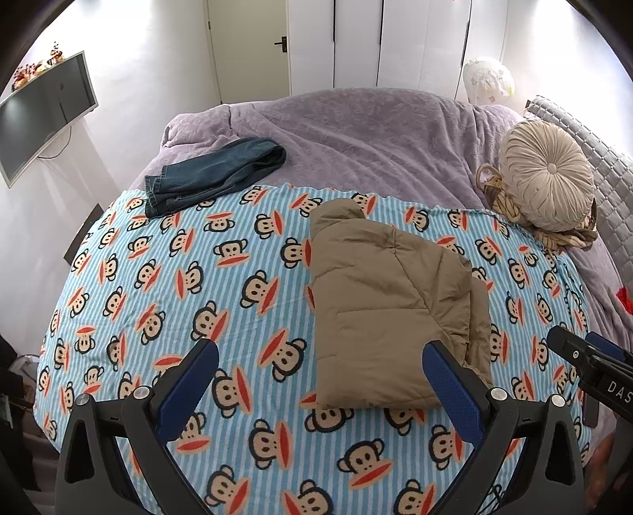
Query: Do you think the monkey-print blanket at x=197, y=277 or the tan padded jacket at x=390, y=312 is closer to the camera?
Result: The tan padded jacket.
